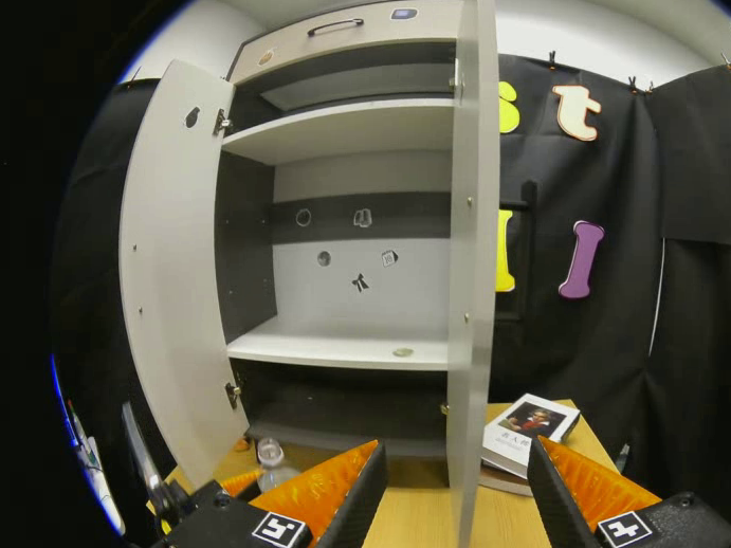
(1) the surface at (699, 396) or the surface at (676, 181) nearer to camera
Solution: The surface at (699, 396).
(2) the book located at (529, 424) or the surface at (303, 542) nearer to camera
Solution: The surface at (303, 542).
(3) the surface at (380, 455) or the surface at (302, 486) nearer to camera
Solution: The surface at (302, 486).
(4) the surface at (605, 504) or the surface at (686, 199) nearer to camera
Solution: The surface at (605, 504).
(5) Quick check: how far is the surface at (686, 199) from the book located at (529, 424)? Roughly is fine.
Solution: 1041 millimeters.
